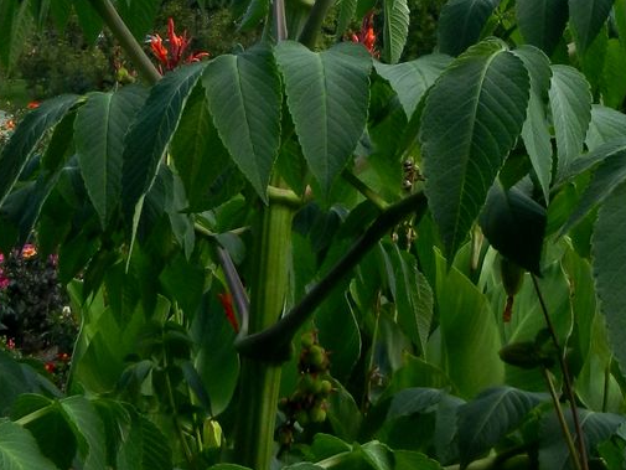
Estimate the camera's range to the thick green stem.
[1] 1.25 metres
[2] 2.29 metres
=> 1
